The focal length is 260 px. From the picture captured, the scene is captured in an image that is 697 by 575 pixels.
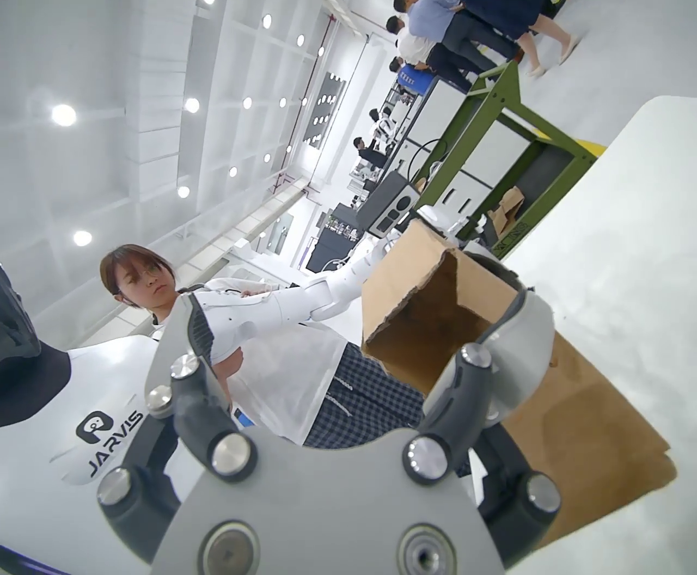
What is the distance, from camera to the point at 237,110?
445.5cm

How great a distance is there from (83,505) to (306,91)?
7.164 m

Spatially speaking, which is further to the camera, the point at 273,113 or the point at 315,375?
the point at 273,113

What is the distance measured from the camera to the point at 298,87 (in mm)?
5571

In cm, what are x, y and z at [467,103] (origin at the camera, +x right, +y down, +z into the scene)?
(41.8, -56.9, 81.6)

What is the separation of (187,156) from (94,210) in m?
1.568

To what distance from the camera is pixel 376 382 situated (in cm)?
78.9

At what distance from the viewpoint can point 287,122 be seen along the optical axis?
5.877 m

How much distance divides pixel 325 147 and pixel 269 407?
21.167 ft

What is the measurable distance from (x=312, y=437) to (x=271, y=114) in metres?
6.130

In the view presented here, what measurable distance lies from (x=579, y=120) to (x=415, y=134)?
3.165 feet

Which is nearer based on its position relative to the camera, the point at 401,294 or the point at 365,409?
the point at 401,294

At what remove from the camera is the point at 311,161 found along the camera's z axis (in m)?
6.327

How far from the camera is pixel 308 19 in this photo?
461.4 cm

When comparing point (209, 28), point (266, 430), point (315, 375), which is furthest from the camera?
point (209, 28)

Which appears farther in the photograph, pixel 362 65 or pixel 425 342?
pixel 362 65

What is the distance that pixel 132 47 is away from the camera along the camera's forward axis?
2785 mm

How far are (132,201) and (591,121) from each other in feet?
16.367

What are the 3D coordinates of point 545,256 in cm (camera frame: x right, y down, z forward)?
(36.6, -3.7, 44.5)

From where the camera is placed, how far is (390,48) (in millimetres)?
4935

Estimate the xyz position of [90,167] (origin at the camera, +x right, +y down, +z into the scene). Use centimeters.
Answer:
(-310.9, -136.6, 304.7)

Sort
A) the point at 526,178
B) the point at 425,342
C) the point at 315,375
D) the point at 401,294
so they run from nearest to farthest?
the point at 401,294 → the point at 425,342 → the point at 315,375 → the point at 526,178

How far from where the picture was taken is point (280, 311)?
54.4 centimetres
